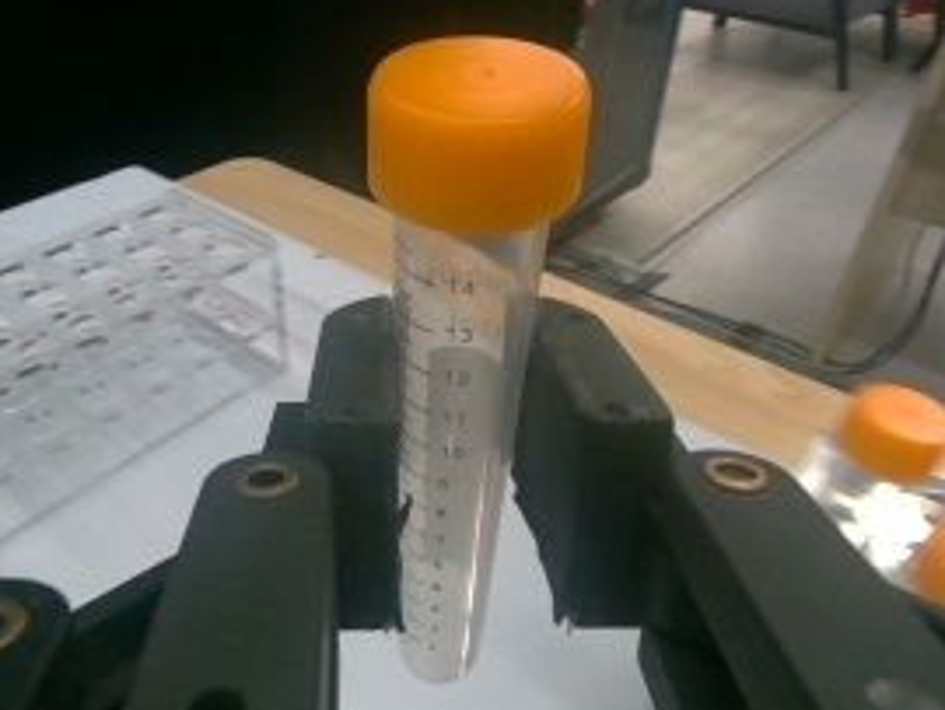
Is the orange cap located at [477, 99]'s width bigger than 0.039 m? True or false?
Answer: False.
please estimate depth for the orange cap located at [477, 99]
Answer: Its depth is about 6.0 cm.
